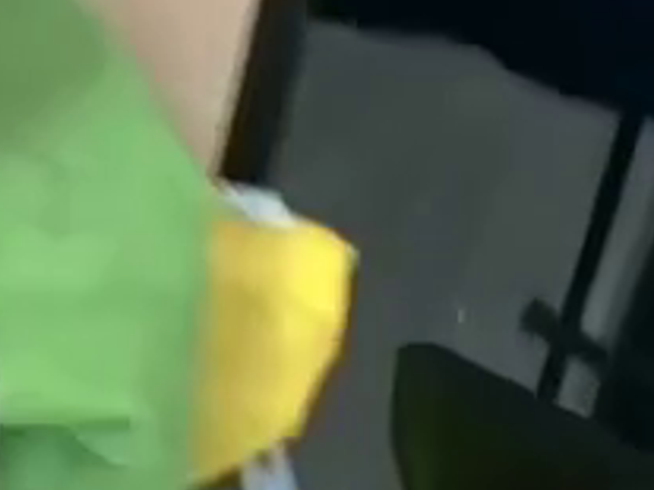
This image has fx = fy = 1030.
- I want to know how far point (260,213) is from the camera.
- about 33.3 cm
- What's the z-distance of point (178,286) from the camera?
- about 25.4 cm
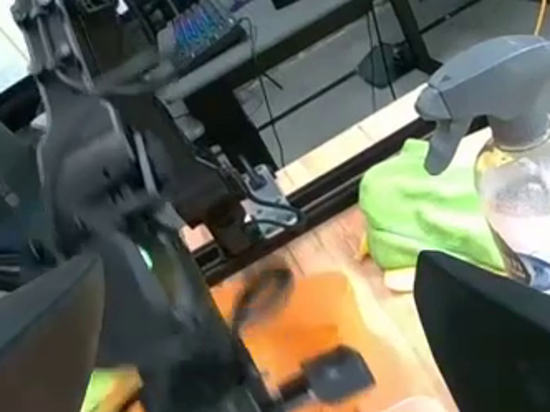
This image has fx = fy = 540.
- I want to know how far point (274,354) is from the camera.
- about 58.8 cm
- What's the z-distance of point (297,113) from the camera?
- about 303.6 cm
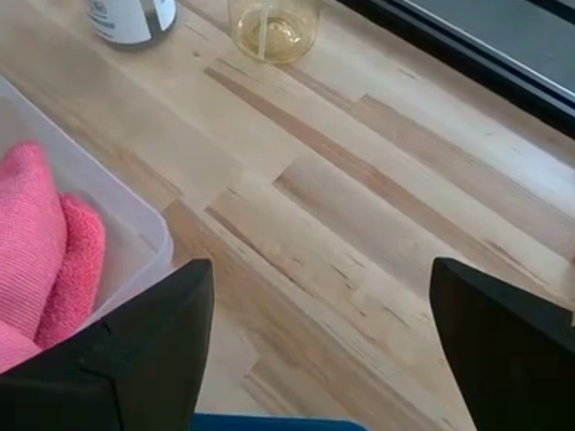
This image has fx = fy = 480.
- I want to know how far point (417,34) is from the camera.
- about 40.7 cm
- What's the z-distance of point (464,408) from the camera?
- about 29.5 cm
